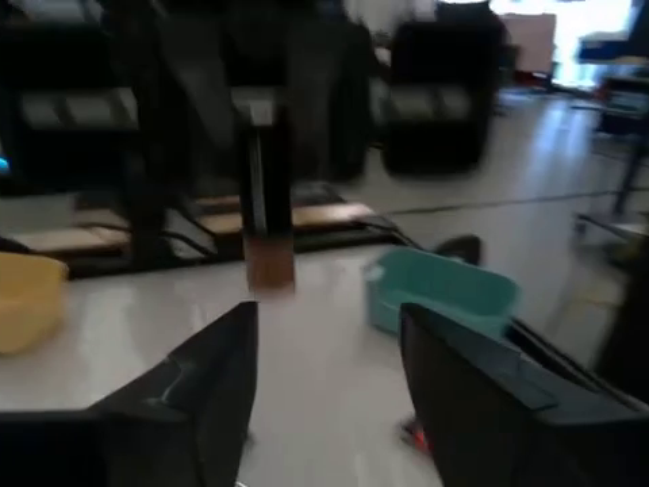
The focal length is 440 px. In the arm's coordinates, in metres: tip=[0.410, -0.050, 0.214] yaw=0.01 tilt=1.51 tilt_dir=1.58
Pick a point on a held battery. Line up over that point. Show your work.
Held battery: pixel (269, 230)
Going straight down, the gripper lands: below the picture
Offset right in the picture ~ -0.015 m
Offset up in the picture ~ 0.006 m
Picture right, in the arm's axes = (cos(yaw), sin(yaw)) = (cos(0.01), sin(0.01)) = (1.000, 0.010)
Picture up, in the arm's axes = (-sin(yaw), cos(yaw)) = (-0.010, 1.000)
Move = offset right * picture right + offset up * picture up = -0.015 * (1.000, 0.010) + 0.006 * (-0.010, 1.000) = (-0.015, 0.006) m
Goal = tip + move = (0.410, -0.050) + (-0.015, 0.006) = (0.395, -0.044) m
Distance to move = sqrt((-0.015)**2 + 0.006**2) = 0.016 m
Already lined up (within 0.02 m)? 0.016 < 0.02, so yes
